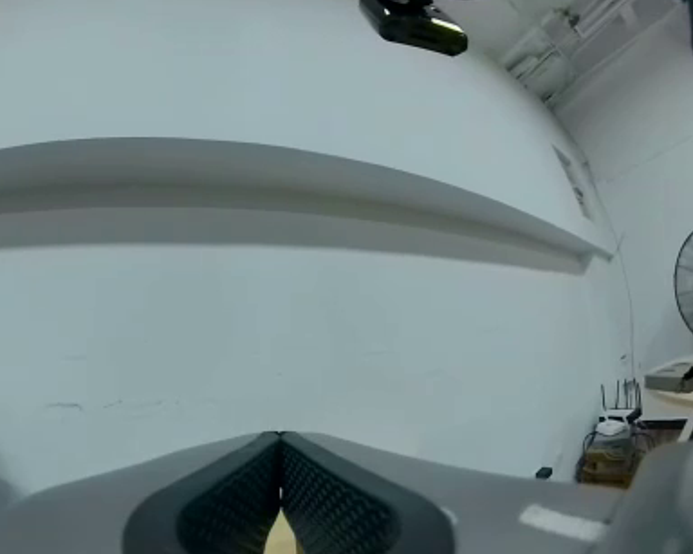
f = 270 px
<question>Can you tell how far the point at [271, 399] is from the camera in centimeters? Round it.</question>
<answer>approx. 54 centimetres</answer>
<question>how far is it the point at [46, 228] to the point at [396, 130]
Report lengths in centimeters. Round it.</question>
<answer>approx. 96 centimetres</answer>
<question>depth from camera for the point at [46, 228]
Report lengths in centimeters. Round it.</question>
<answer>approx. 40 centimetres</answer>
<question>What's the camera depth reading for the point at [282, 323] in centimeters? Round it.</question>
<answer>approx. 61 centimetres</answer>
